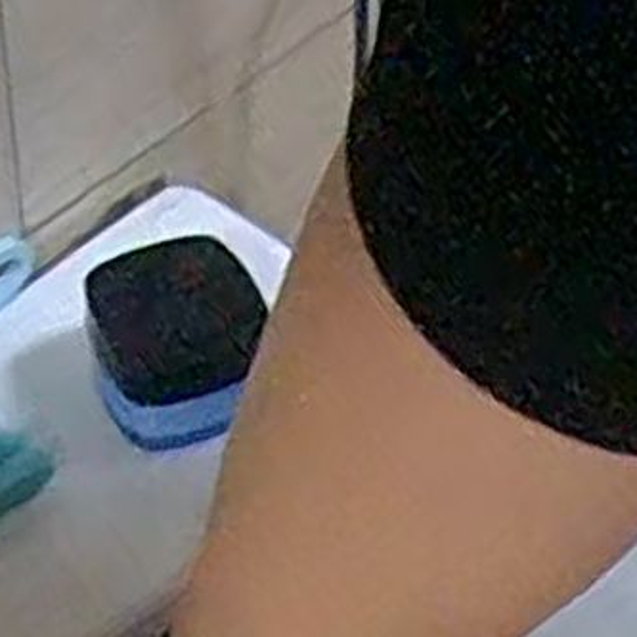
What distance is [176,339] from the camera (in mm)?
497

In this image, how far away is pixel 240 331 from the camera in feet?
1.641

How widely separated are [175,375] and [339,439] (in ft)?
0.630

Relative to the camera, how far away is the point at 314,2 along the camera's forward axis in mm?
642

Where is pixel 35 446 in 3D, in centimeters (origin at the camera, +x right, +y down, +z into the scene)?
(-10.4, 4.7, 49.0)

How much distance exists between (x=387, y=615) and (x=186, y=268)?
23.6 centimetres

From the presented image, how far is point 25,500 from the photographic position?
486mm

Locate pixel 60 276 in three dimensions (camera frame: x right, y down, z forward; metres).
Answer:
(-0.110, -0.018, 0.567)

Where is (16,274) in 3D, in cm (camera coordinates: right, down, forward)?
(-12.6, -1.8, 55.3)

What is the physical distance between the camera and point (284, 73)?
25.57 inches

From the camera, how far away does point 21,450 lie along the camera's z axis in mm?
486

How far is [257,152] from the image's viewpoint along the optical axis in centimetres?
66.3

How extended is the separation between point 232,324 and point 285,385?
183 millimetres

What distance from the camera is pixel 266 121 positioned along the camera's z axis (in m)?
0.657

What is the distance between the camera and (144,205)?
596 mm

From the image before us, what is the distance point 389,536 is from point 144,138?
1.088 feet
